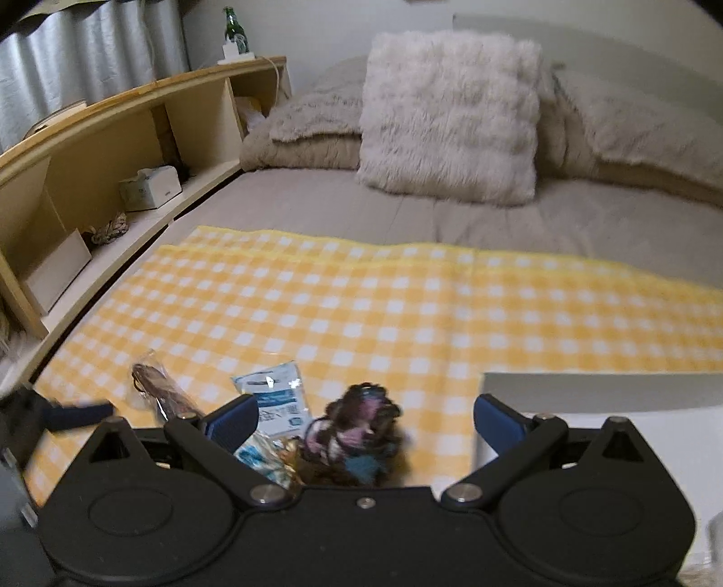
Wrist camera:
[request] Does the camera see the spot at pixel (90, 200) from a shorter distance than the flat white-and-blue printed sachet located at (274, 398)? True or false?
[reply] False
[request] For this image, determine the depth of the spot at pixel (579, 270).
[reply] Approx. 38.0 cm
[request] How long would a straight line from the shallow white rectangular tray located at (588, 391) to the flat white-and-blue printed sachet located at (274, 398) be?
[reply] Approx. 27.6 cm
[request] Find the distance between the spot at pixel (90, 200) and the spot at pixel (406, 89).
[reply] Approx. 75.6 cm
[request] In terms of distance from the camera, does the spot at pixel (164, 327) exceed the shallow white rectangular tray located at (588, 391)? True or false?
[reply] True
[request] What's the z-distance of the spot at pixel (546, 138) from the camera?
[reply] Approx. 58.3 cm
[request] Depth-wise, which is further back, the spot at pixel (406, 89) or the spot at pixel (297, 319)?
[reply] The spot at pixel (406, 89)
